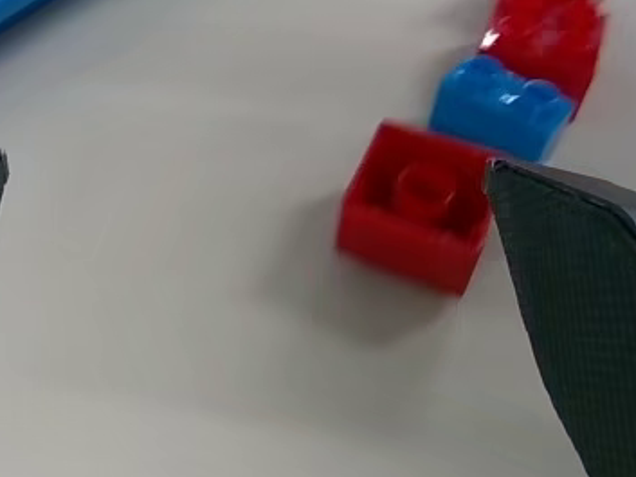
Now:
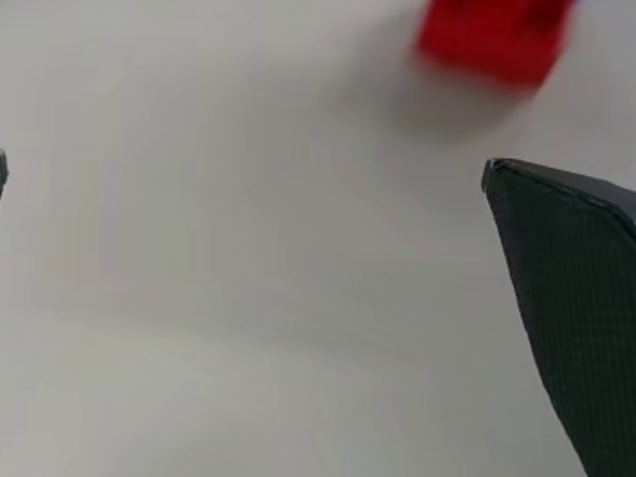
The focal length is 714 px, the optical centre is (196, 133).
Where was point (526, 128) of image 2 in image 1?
[450, 337]
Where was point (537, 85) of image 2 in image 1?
[460, 293]
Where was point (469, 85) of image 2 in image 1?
[393, 284]
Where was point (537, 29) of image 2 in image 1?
[461, 230]
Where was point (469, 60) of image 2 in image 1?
[391, 258]
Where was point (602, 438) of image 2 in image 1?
on the gripper
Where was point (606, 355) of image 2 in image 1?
on the gripper
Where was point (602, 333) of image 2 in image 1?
on the gripper
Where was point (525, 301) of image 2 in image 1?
on the gripper
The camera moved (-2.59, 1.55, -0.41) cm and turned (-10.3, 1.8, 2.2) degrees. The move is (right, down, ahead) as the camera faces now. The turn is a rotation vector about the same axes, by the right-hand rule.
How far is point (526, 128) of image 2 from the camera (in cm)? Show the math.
Match in image 1: (450, 337)
Lens distortion: small
Corrected for the turn = (450, 337) rotated by (10.3, -1.8, -2.2) degrees = (422, 193)
Shift in x = 422 − 526 = -104 px
Pixels from centre = 422 − 196 = 226 px
Depth = (focal length × move right − pixels from centre × move ahead) ÷ shift = (714 × (-2.59) − 226 × (-0.41)) ÷ (-104) = (-1849.26 − (-92.66)) ÷ (-104) = -1756.6 ÷ (-104) = 16.9 cm
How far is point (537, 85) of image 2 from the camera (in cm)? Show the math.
Match in image 1: (460, 293)
Lens distortion: small
Corrected for the turn = (460, 293) rotated by (10.3, -1.8, -2.2) degrees = (433, 152)
Shift in x = 433 − 537 = -104 px
Pixels from centre = 433 − 196 = 237 px
Depth = (focal length × move right − pixels from centre × move ahead) ÷ shift = (714 × (-2.59) − 237 × (-0.41)) ÷ (-104) = (-1849.26 − (-97.17)) ÷ (-104) = -1752.09 ÷ (-104) = 16.8 cm
